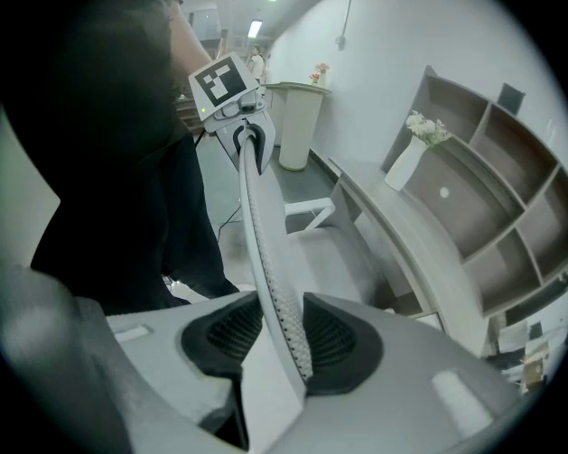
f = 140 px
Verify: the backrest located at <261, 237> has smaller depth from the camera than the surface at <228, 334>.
Nope.
